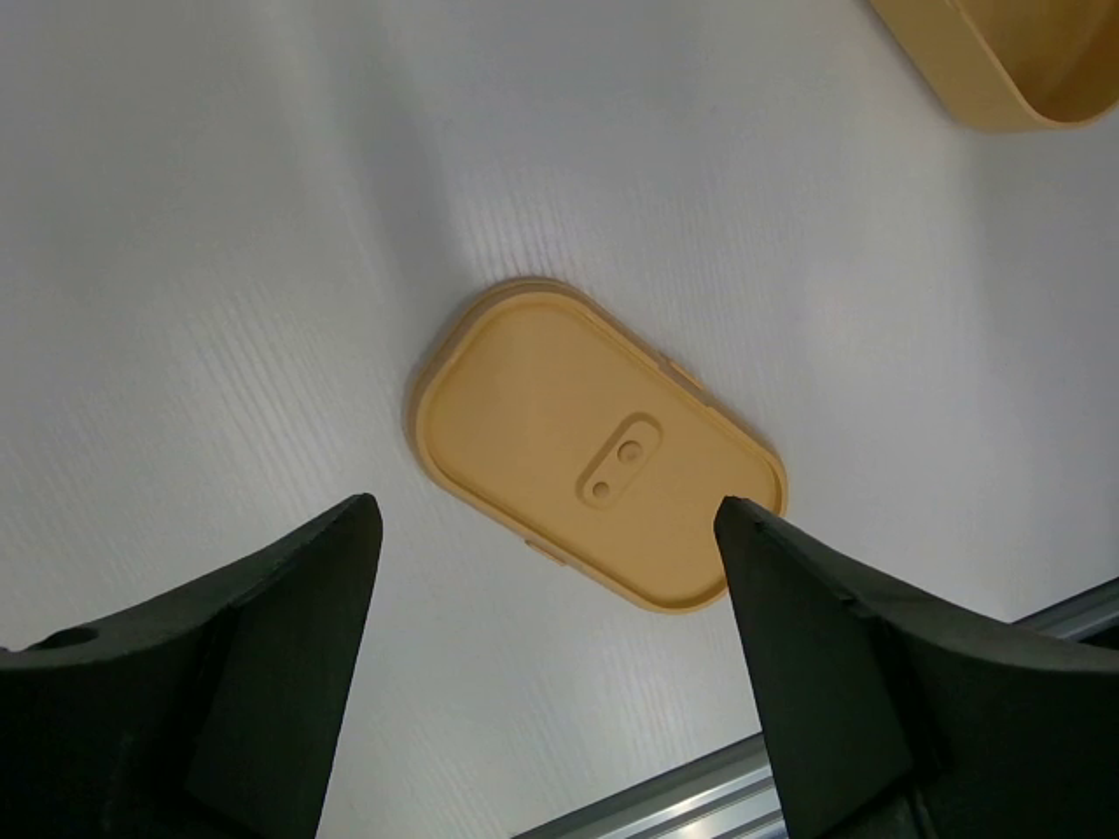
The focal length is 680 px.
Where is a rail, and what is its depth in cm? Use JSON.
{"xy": [714, 801], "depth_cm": 39.9}
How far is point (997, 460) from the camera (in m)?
0.370
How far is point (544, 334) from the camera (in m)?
0.279
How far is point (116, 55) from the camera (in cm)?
22.2
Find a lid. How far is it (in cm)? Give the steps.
Pixel: (595, 446)
Edge pixels: (526, 543), (660, 353)
Size in pixels = √((660 - 526)² + (543 - 353)²) = 232 px
True size ≈ 10.3 cm
Depth = focal length · true size / size in pixels = 680 · 10.3 / 232 = 30.2 cm
